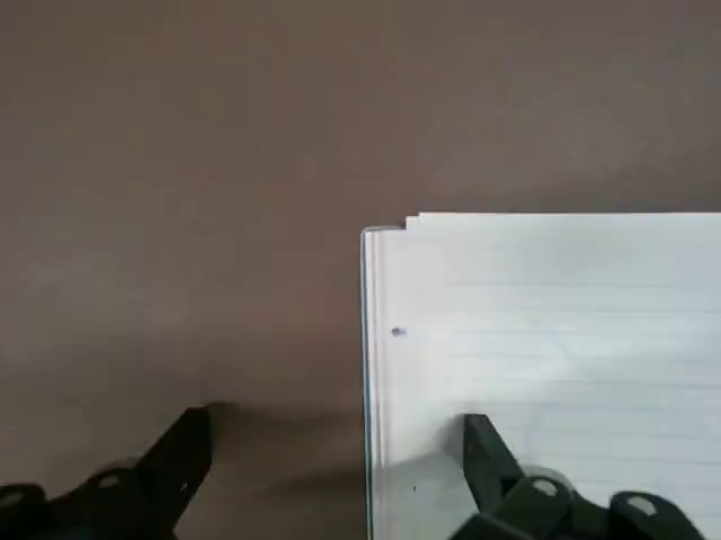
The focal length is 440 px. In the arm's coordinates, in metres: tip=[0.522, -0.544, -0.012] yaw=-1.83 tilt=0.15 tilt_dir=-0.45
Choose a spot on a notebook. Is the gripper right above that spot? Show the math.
Notebook: at (569, 326)
Where the gripper would land: (339, 417)
Gap right in the image ≈ 0.076 m
Gap up in the image ≈ 0.035 m
Image right, in the arm's axes = (cos(yaw), sin(yaw)) = (cos(-1.83), sin(-1.83)) = (-0.256, -0.967)
Image up, in the arm's axes = (-sin(yaw), cos(yaw)) = (0.967, -0.256)
Move = gap right × image right + gap up × image up = 0.076 × (-0.256, -0.967) + 0.035 × (0.967, -0.256) = (0.014, -0.082) m
Target = tip + move = (0.522, -0.544) + (0.014, -0.082) = (0.536, -0.626) m
Distance to move = √(0.014² + (-0.082)²) = 0.083 m
Lined up (within 0.02 m)? 0.083 ≥ 0.02, so no
